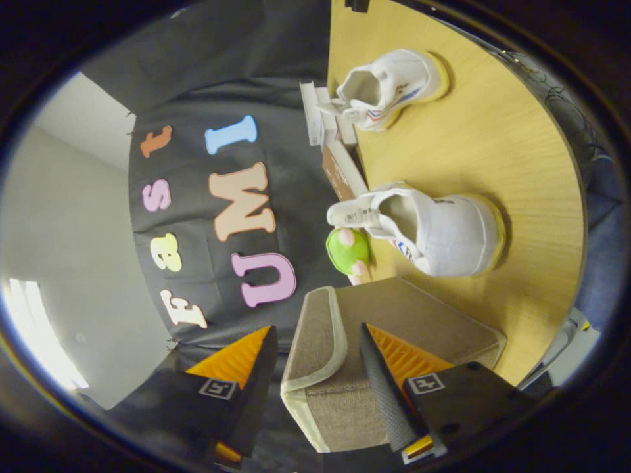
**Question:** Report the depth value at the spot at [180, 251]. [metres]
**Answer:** 1.053 m.

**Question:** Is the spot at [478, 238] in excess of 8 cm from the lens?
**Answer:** Yes.

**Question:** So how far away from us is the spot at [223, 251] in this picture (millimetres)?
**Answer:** 1047 mm.

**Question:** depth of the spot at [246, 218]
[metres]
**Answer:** 1.026 m.

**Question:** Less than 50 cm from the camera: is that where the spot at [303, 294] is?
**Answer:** No.

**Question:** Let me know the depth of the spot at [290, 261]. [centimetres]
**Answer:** 105.5 cm.

